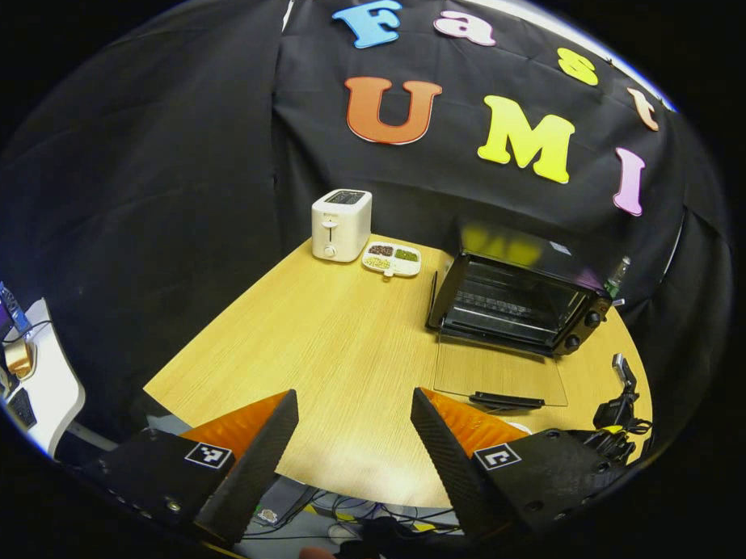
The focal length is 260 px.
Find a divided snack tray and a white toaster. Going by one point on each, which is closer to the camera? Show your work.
Divided snack tray: at (393, 259), depth: about 63.5 cm
White toaster: at (341, 224), depth: about 55.0 cm
Compare the depths: 55.0 < 63.5
Closer: white toaster
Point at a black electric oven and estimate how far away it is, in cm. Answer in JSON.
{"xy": [509, 300], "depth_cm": 46.3}
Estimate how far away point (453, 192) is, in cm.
74.7
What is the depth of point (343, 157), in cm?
73.2
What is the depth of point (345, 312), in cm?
48.3
